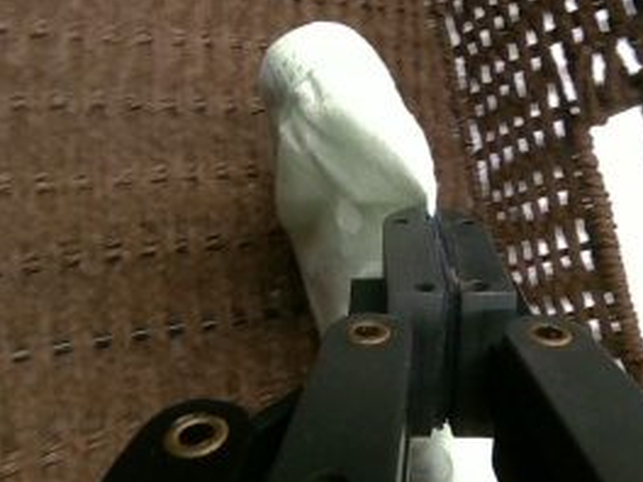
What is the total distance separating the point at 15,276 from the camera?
0.564ft

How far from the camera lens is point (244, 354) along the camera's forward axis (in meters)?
0.186

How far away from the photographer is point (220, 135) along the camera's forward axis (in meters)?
0.201

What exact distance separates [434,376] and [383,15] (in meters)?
0.197

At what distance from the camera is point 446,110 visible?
0.237 m

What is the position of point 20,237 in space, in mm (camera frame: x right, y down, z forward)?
(-91, -1, 175)

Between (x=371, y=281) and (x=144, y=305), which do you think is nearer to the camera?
(x=371, y=281)

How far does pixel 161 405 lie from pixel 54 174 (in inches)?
3.21

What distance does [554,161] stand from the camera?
187mm

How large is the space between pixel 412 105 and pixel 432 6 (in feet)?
0.185

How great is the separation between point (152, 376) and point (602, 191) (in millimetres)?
161

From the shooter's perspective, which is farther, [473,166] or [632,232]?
[632,232]

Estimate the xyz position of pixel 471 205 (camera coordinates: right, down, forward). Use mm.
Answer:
(67, -16, 228)

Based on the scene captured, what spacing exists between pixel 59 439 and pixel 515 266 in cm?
16.9

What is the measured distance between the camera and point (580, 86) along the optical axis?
0.173 metres

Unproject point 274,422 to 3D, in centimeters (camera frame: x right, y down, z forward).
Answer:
(-0.6, 2.3, 6.8)

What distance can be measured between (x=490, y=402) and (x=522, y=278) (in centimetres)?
13.6

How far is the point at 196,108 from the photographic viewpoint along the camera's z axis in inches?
7.93

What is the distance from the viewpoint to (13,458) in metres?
0.161

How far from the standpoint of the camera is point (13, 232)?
175 mm

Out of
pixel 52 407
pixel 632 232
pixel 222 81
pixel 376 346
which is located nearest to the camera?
pixel 376 346

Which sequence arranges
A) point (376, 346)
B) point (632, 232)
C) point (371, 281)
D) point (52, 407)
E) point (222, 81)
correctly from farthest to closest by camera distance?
point (632, 232) > point (222, 81) > point (52, 407) > point (371, 281) > point (376, 346)

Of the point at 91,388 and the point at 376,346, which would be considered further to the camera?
the point at 91,388
